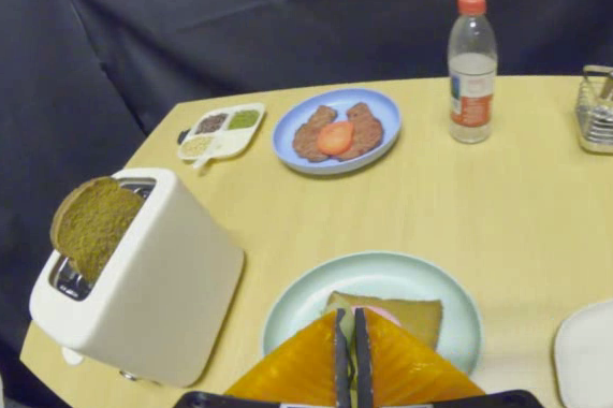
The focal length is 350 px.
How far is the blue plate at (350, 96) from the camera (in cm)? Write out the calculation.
Actual size ≈ 21.2 cm
Edges: (274, 149), (400, 115)
Apparent size = √((400 - 274)² + (149 - 115)²) = 131 px
Distance from the camera = focal length · actual size / apparent size = 350 · 21.2 / 131 = 56.6 cm
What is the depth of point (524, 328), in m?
0.262
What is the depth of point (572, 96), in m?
0.536
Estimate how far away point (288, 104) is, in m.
0.677
